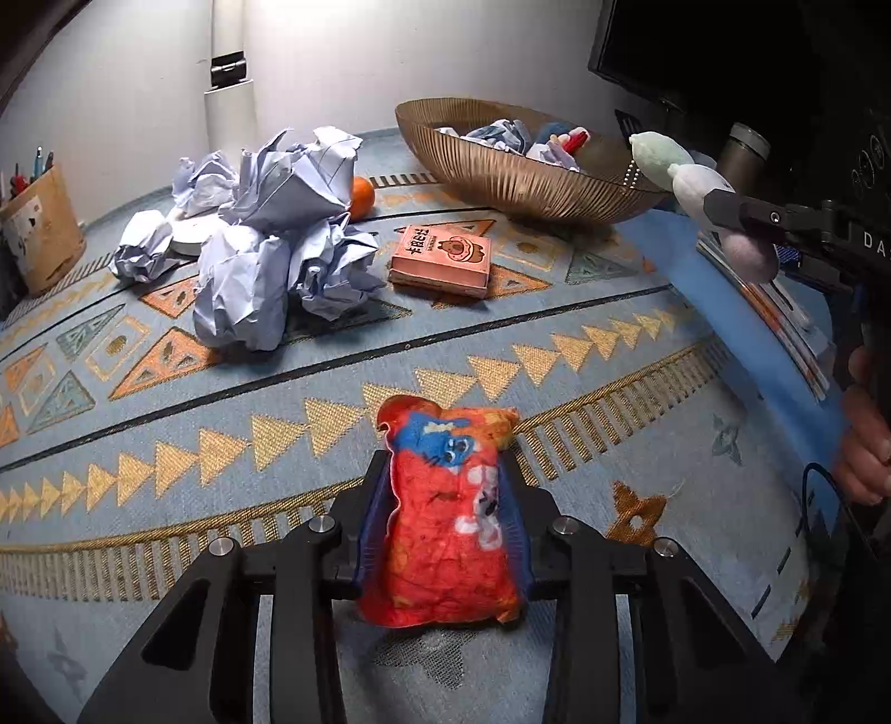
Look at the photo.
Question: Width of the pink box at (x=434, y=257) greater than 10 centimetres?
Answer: no

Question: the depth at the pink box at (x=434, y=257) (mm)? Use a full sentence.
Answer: From the viewpoint of this photo, the pink box at (x=434, y=257) is 185 millimetres away.

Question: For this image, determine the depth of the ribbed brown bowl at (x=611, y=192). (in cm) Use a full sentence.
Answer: Seen from the camera, the ribbed brown bowl at (x=611, y=192) lies at a depth of 18.6 centimetres.

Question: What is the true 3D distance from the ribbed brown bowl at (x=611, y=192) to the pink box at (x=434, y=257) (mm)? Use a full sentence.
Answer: The ribbed brown bowl at (x=611, y=192) and the pink box at (x=434, y=257) are 130 millimetres apart.

